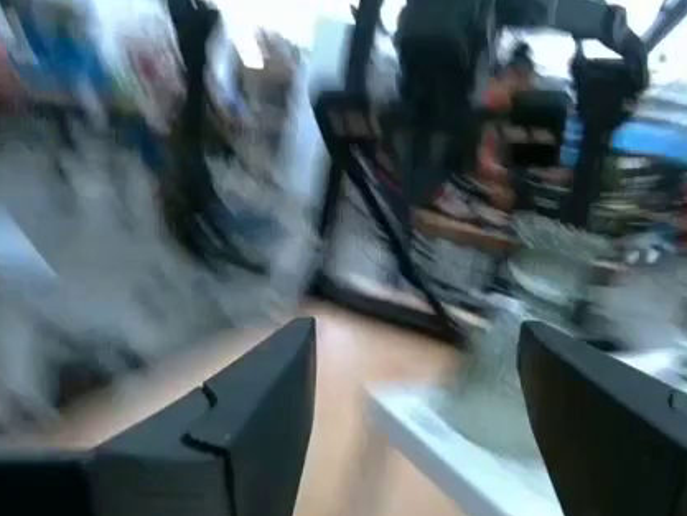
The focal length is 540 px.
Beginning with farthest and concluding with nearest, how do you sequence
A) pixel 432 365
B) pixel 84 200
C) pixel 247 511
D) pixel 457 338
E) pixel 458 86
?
pixel 84 200 > pixel 457 338 > pixel 432 365 > pixel 458 86 > pixel 247 511

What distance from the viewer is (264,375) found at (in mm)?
80

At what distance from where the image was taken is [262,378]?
80 millimetres

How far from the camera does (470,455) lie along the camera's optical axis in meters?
0.206

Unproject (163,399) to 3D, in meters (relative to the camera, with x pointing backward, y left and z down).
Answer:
(-0.491, 0.161, 0.128)

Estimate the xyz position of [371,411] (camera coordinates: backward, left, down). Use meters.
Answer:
(-0.239, -0.013, 0.069)

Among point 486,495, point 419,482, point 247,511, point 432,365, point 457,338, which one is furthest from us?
point 457,338

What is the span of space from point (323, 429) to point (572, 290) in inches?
12.99

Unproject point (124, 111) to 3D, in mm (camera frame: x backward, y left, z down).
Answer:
(-3520, 1410, -948)

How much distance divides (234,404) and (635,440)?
52mm

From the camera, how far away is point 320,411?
521 millimetres

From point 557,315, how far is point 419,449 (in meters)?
0.080

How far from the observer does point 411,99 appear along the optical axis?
0.379 meters

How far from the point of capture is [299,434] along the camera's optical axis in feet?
0.302

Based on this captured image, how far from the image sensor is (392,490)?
0.424 meters

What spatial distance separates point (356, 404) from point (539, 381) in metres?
0.473

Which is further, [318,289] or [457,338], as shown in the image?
[318,289]

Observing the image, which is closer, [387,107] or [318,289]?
[387,107]

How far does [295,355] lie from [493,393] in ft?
0.508

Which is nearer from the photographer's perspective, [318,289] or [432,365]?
[432,365]

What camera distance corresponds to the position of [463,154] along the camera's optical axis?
37.3 cm

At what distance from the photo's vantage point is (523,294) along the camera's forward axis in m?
0.226

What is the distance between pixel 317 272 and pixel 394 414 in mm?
609
